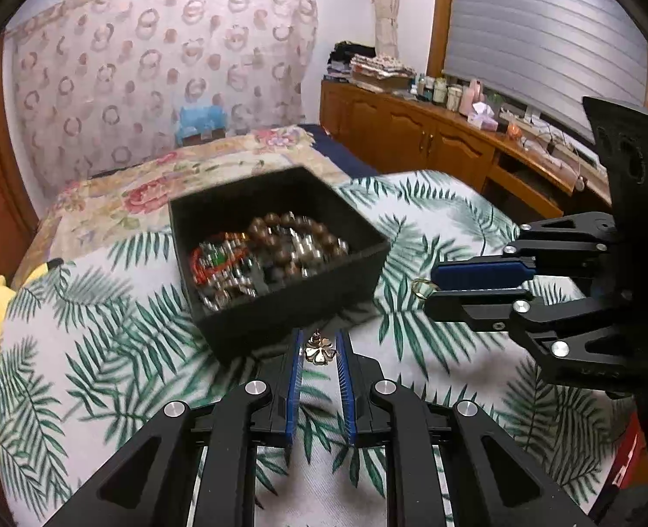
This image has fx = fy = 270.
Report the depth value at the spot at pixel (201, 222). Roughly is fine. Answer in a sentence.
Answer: The distance from the camera to the spot at pixel (201, 222) is 22 centimeters.
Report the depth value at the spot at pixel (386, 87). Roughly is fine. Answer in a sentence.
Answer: The distance from the camera to the spot at pixel (386, 87) is 139 centimeters.
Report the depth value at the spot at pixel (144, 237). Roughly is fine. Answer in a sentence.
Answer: The distance from the camera to the spot at pixel (144, 237) is 24 centimeters.
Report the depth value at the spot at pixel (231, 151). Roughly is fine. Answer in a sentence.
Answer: The distance from the camera to the spot at pixel (231, 151) is 110 centimeters.
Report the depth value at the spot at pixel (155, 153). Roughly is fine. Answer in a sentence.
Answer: The distance from the camera to the spot at pixel (155, 153) is 155 centimeters.
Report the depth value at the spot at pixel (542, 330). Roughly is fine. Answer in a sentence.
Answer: The distance from the camera to the spot at pixel (542, 330) is 8 centimeters.
